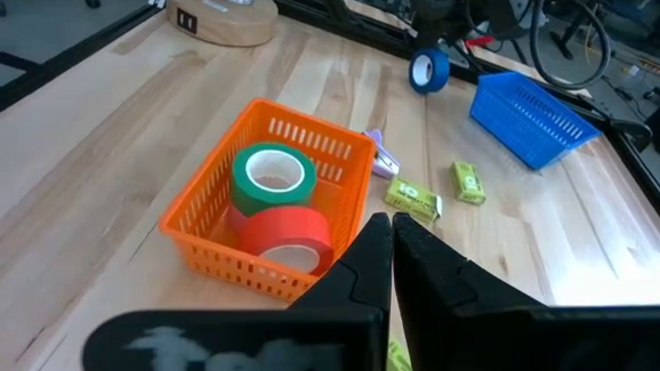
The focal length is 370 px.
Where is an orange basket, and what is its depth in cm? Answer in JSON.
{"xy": [338, 148], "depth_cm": 33.1}
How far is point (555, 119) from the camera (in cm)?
53.6
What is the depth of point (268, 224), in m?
0.227
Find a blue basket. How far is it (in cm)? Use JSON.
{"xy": [533, 124], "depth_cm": 46.5}
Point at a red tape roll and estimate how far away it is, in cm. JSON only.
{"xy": [286, 236], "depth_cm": 22.1}
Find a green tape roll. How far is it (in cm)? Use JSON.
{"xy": [272, 172], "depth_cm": 27.9}
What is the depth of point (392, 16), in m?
0.683
